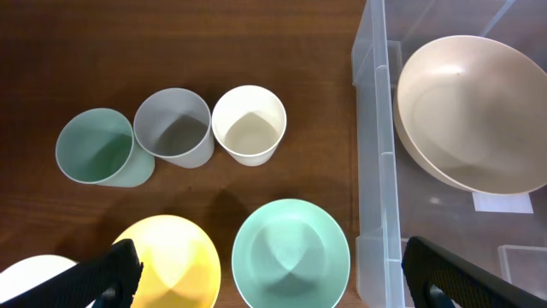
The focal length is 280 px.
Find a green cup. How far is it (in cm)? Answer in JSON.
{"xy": [97, 146], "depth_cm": 31.8}
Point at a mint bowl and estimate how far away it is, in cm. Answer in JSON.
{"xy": [291, 251], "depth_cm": 32.5}
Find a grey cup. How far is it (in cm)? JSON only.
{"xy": [175, 127], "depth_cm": 34.6}
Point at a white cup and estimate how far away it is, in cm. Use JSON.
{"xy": [248, 124], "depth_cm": 35.8}
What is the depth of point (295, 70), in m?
0.400
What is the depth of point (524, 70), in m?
0.329
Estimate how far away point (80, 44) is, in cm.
40.6
